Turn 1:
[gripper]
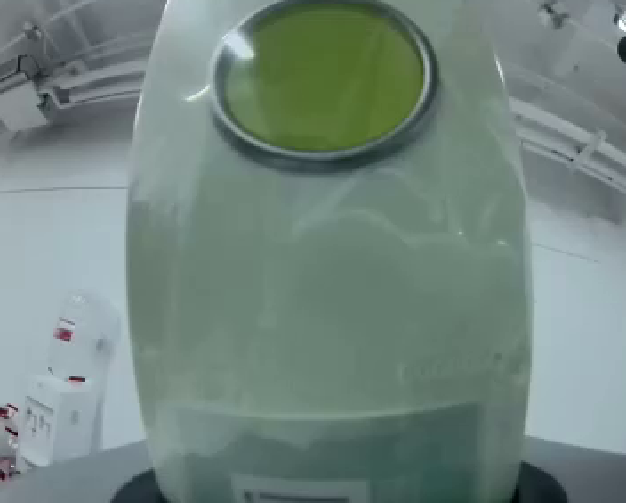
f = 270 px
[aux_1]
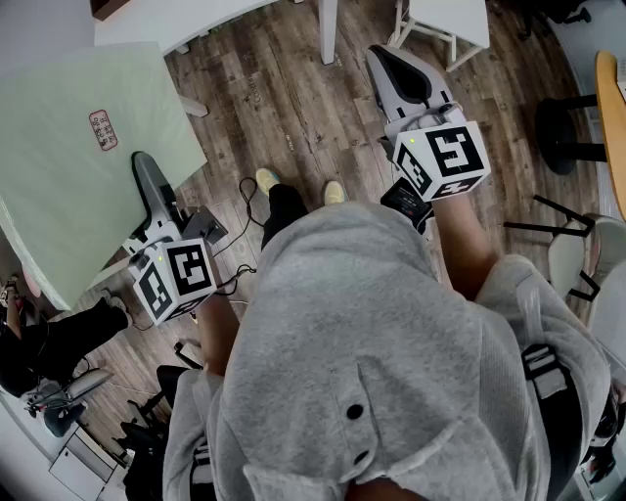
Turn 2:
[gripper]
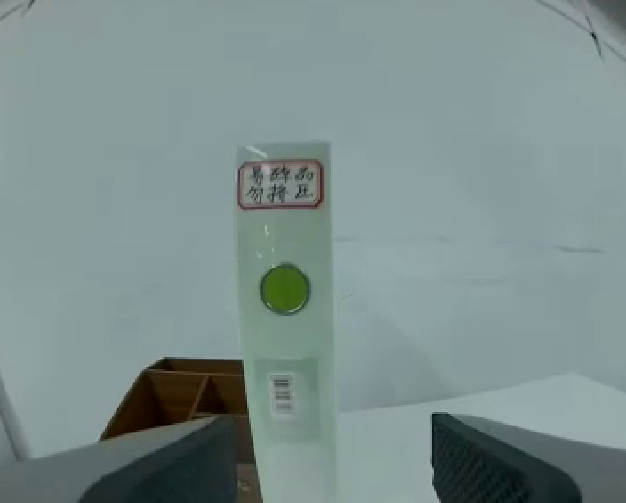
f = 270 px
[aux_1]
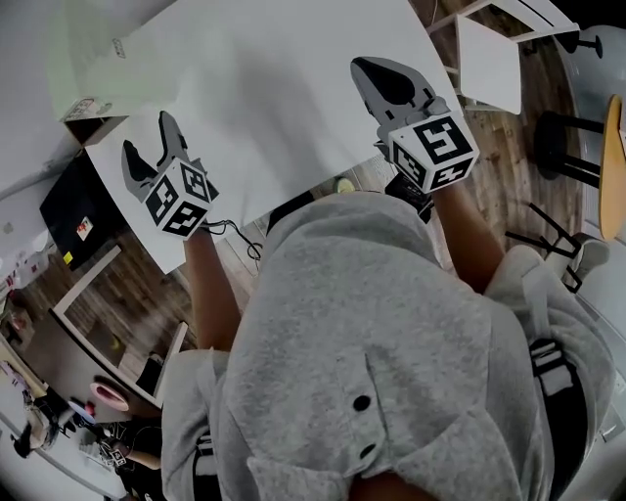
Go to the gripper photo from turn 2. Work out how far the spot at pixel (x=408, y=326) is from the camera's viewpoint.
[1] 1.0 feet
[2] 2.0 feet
[2]
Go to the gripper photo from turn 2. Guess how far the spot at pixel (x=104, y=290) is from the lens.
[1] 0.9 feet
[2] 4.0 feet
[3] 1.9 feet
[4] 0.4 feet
[3]
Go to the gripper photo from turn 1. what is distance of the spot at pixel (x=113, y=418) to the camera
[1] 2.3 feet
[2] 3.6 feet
[2]
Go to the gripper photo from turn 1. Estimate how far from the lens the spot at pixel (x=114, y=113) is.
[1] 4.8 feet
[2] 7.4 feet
[2]
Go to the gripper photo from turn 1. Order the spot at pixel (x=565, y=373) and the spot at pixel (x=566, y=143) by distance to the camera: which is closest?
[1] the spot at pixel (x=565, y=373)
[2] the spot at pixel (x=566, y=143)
[1]
